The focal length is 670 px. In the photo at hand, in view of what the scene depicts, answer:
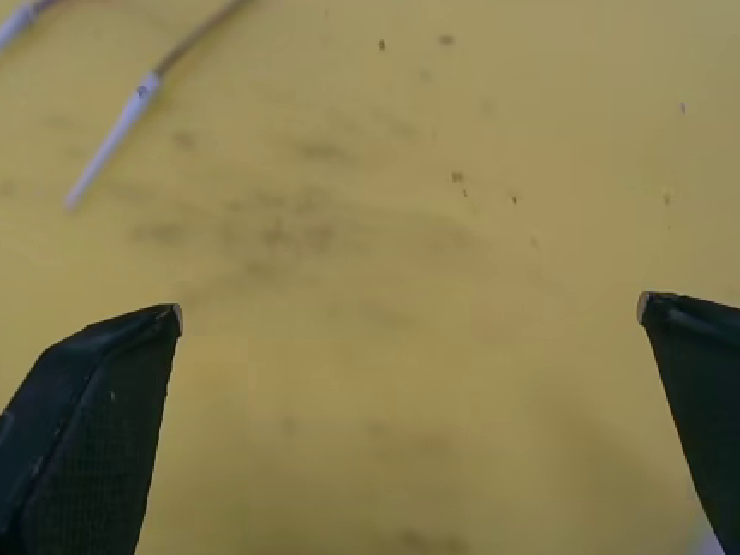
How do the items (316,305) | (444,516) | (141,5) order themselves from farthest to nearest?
1. (141,5)
2. (316,305)
3. (444,516)

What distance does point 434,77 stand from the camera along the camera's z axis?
18.9 cm

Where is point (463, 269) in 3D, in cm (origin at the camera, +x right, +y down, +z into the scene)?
(2.2, -0.2, 16.2)

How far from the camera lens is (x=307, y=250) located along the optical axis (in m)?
0.16

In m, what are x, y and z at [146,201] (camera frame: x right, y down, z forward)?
(-0.055, -0.018, 0.161)

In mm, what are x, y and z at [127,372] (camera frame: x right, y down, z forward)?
(-30, 12, 82)

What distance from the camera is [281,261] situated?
159mm

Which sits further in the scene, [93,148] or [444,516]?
[93,148]

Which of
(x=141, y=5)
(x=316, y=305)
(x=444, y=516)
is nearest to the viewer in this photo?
(x=444, y=516)

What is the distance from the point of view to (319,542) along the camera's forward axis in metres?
0.12

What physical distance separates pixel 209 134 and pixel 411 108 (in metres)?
0.06

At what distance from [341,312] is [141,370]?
0.07m

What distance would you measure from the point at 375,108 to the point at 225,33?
48 mm

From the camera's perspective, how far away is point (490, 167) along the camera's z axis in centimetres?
17.8

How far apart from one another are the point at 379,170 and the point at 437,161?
0.63 inches

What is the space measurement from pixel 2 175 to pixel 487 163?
122 mm

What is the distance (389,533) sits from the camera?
128 millimetres

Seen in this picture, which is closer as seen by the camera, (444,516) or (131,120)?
(444,516)

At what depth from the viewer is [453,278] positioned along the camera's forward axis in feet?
0.53

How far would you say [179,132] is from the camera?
0.557ft

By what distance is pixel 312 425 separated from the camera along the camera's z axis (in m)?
0.14
